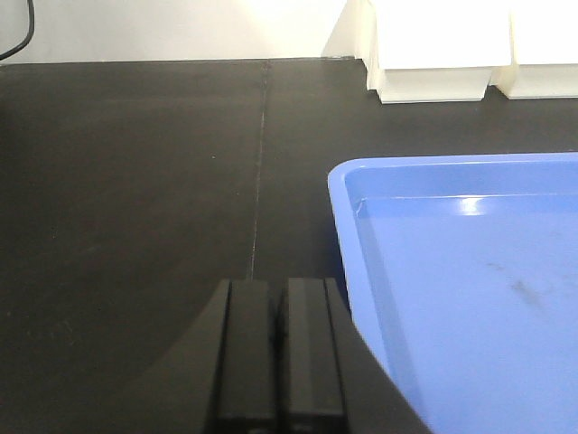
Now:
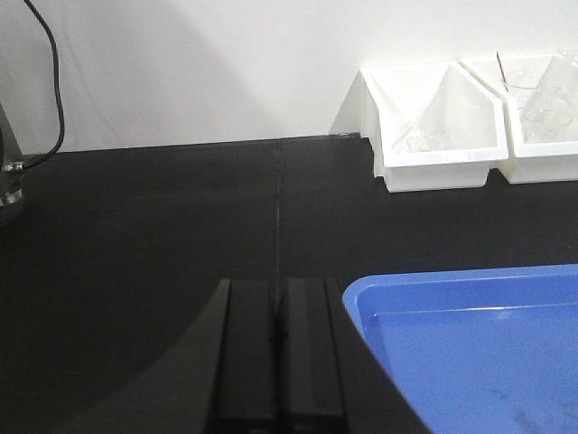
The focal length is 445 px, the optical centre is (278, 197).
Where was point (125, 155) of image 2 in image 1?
[102, 68]
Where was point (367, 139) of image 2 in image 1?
[360, 60]
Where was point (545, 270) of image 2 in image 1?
[547, 156]
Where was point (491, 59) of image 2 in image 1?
out of view
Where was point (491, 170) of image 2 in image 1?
[489, 87]
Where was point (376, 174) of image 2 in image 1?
[369, 88]
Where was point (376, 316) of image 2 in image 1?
[364, 201]
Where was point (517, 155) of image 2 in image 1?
[518, 62]
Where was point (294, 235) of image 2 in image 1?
[280, 136]
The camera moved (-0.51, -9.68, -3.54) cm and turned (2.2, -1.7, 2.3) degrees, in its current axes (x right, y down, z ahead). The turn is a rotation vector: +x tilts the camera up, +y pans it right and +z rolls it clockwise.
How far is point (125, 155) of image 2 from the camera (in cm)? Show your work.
Match in image 1: (102, 68)
Lens distortion: small
Corrected for the turn = (102, 68) rotated by (-2.2, 1.7, -2.3) degrees = (114, 94)
Shift in y = 94 - 155 = -61 px
Pixels from centre = 94 - 197 = -103 px
Depth = (focal length * move down - pixels from centre * move ahead) / shift = (445 * (-9.68) - (-103) * (-3.54)) / (-61) = (-4307.6 - 364.62) / (-61) = -4672.22 / (-61) = 76.6 cm
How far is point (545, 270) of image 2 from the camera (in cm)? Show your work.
Match in image 1: (547, 156)
Lens distortion: small
Corrected for the turn = (547, 156) rotated by (-2.2, 1.7, -2.3) degrees = (563, 161)
Shift in y = 161 - 270 = -109 px
Pixels from centre = 161 - 197 = -36 px
Depth = (focal length * move down - pixels from centre * move ahead) / shift = (445 * (-9.68) - (-36) * (-3.54)) / (-109) = (-4307.6 - 127.44) / (-109) = -4435.04 / (-109) = 40.7 cm
